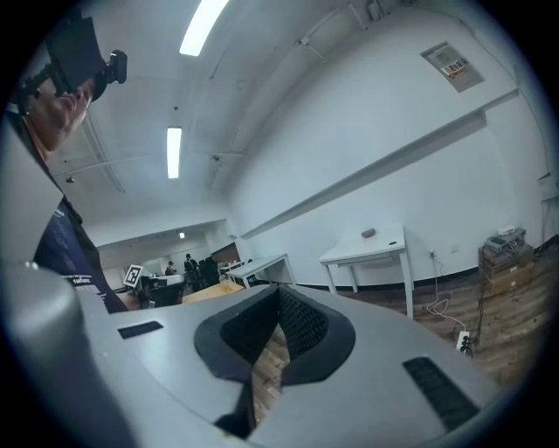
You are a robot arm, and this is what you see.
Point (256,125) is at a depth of 2.25 m.
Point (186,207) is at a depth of 3.44 m.
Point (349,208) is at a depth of 1.67 m.
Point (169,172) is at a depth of 2.08 m.
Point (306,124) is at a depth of 1.65 m.
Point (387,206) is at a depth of 1.30 m.
